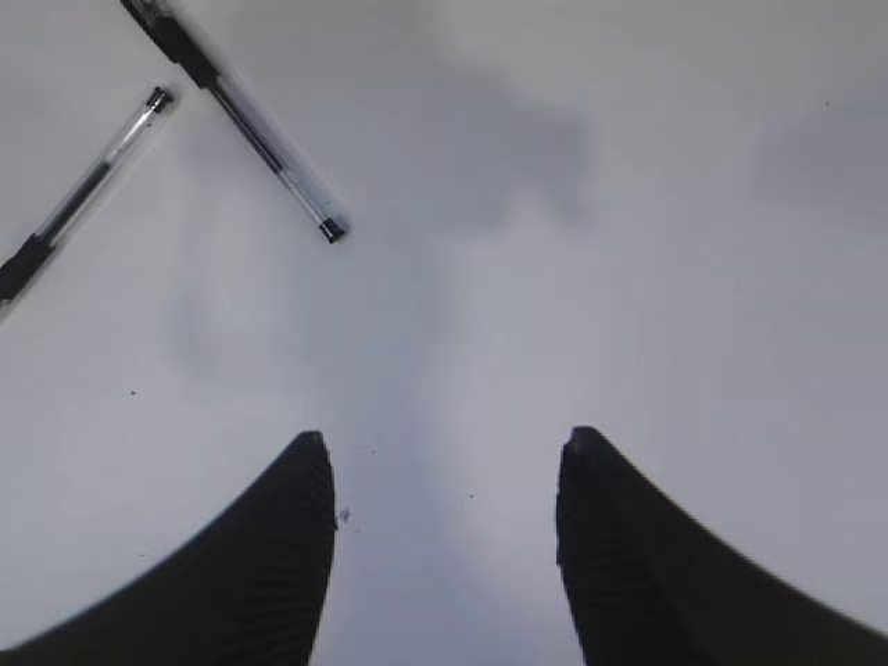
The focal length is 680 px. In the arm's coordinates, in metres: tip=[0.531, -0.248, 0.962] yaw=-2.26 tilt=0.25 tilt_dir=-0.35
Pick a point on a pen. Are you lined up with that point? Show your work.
Pen: at (164, 38)
Spot straight below the gripper: (467, 292)
Gap right in the image ≈ -0.124 m
Gap up in the image ≈ 0.104 m
Image right, in the arm's axes = (cos(yaw), sin(yaw)) = (cos(-2.26), sin(-2.26)) = (-0.636, -0.772)
Image up, in the arm's axes = (-sin(yaw), cos(yaw)) = (0.772, -0.636)
Move = gap right × image right + gap up × image up = -0.124 × (-0.636, -0.772) + 0.104 × (0.772, -0.636) = (0.159, 0.030) m
New position = tip + move = (0.531, -0.248) + (0.159, 0.030) = (0.690, -0.218) m
Length of the move = √(0.159² + 0.030²) = 0.162 m
Lined up (within 0.02 m)? 0.162 ≥ 0.02, so no
